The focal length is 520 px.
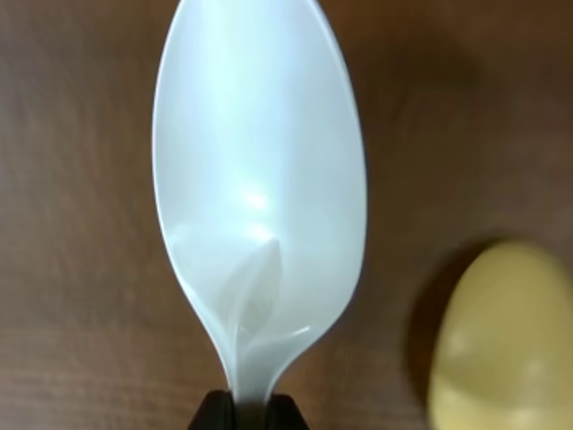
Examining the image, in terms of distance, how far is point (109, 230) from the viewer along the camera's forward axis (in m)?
0.117

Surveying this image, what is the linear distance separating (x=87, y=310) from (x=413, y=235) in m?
0.077

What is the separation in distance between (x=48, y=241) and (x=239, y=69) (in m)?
0.059

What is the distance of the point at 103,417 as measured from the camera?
4.86 inches

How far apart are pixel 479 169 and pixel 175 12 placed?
73mm

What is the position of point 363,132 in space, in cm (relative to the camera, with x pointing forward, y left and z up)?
(11.4, -1.6, 1.8)

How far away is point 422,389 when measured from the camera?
123 mm

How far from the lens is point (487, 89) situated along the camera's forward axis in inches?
4.45

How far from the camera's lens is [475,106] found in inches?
4.47

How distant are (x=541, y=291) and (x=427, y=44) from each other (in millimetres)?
56

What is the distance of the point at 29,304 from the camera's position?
0.391 ft

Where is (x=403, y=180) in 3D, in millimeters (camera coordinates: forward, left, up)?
(116, -25, 7)

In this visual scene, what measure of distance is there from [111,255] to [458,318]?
77mm

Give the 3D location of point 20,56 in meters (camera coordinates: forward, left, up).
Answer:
(0.111, 0.059, 0.035)

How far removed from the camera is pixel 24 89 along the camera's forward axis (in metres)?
0.112

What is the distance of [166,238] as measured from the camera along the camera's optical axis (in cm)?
10.7

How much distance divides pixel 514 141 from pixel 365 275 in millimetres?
43

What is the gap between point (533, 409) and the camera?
0.108 meters
